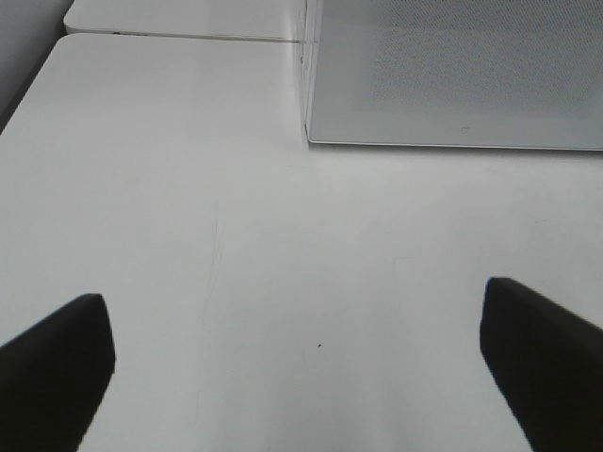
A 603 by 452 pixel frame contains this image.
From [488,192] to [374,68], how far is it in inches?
6.48

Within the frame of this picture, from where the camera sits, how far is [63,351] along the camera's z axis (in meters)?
0.098

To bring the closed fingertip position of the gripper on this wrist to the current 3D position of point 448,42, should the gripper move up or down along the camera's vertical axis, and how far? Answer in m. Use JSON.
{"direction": "up", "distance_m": 0.167}

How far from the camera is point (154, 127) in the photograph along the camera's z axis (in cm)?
51.0

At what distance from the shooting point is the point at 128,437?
306mm

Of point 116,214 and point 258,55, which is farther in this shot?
point 258,55

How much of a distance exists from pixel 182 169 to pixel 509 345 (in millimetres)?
403

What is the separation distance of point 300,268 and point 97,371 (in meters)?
0.284

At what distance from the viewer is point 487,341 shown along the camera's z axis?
0.120 meters

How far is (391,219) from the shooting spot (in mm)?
424

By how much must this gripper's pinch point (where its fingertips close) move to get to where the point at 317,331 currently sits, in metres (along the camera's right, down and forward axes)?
(0.014, 0.065, 0.234)

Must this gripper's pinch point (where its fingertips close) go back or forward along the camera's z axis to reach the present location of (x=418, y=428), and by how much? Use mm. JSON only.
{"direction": "forward", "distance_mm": 191}

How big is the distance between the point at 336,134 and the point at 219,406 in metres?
0.269

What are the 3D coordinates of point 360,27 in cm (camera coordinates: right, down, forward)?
(4.9, -14.4, 37.8)

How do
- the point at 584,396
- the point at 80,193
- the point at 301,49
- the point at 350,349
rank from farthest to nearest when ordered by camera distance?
1. the point at 301,49
2. the point at 80,193
3. the point at 350,349
4. the point at 584,396

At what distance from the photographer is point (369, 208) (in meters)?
0.434

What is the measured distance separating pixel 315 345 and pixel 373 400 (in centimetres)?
5.6

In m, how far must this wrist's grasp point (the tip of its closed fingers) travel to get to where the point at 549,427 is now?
0.058

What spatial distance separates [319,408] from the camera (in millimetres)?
319

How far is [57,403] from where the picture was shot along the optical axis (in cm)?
9.6

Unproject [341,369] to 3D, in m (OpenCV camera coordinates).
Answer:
(0.030, 0.118, 0.337)

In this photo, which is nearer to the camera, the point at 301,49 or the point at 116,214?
the point at 116,214

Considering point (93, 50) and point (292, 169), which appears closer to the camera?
point (292, 169)

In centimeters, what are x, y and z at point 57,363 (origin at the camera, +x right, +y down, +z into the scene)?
(-4.9, 3.2, 9.6)

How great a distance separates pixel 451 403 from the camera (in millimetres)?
323

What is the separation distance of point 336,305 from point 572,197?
26.0 centimetres

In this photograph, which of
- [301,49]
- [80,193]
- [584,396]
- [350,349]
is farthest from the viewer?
[301,49]
